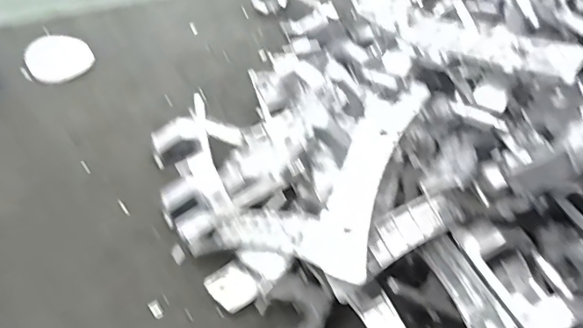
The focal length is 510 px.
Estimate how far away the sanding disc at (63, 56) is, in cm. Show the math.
Endpoints: (23, 59), (95, 59)
Real size ≈ 8.5 cm
Size in the image = 95 - 23 = 72 px
Depth = focal length * real size / size in the image = 510 * 8.5 / 72 = 60.2 cm
